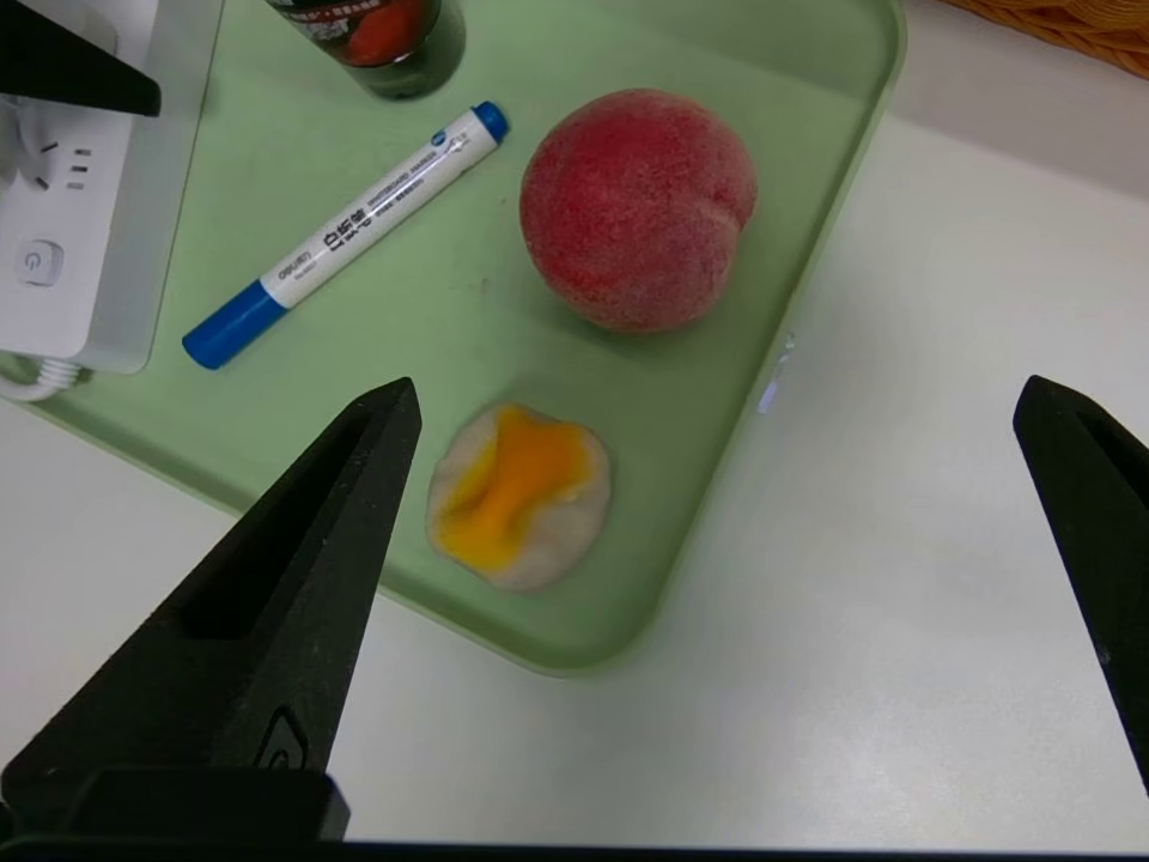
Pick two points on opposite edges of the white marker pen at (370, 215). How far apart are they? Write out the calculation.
Physical size ≈ 14.5 cm
Opposite edges: (192, 357), (501, 112)
Apparent size = √((501 - 192)² + (357 - 112)²) = 394 px
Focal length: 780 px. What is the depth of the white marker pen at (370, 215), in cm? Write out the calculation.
Distance = focal length × physical size / apparent size = 780 × 14.5 / 394 = 28.7 cm
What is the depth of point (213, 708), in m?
0.064
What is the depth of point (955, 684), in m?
0.252
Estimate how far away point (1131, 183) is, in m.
0.261
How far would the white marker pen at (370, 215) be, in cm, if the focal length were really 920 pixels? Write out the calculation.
Distance = focal length × physical size / apparent size = 920 × 14.5 / 394 = 33.9 cm
